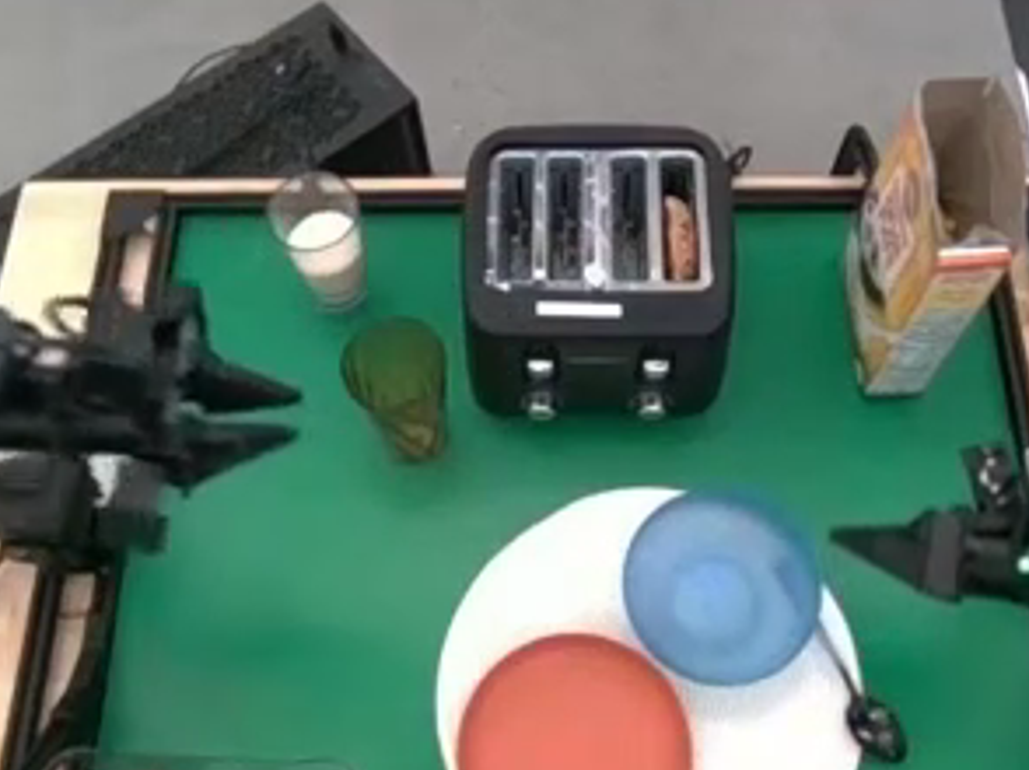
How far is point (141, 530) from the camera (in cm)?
65.0
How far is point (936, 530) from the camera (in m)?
0.73
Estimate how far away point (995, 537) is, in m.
0.78
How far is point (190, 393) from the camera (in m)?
0.74
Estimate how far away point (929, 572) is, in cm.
72.6
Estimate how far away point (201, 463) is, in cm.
70.8
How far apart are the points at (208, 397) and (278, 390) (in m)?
0.05
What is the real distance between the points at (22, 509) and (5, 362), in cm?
31.1
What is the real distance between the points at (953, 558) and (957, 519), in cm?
2.5
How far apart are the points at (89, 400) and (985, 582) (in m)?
0.60
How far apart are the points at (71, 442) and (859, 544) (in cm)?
54.4
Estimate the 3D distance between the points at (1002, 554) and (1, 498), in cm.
76.8
